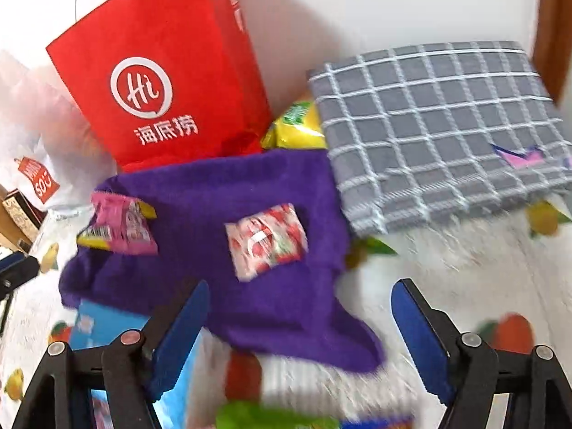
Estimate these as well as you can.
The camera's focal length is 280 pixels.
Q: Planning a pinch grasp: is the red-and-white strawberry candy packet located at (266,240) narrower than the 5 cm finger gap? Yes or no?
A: no
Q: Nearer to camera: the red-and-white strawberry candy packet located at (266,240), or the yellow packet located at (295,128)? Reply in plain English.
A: Pretty sure it's the red-and-white strawberry candy packet.
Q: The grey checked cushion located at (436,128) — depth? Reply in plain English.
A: Depth: 28.7 cm.
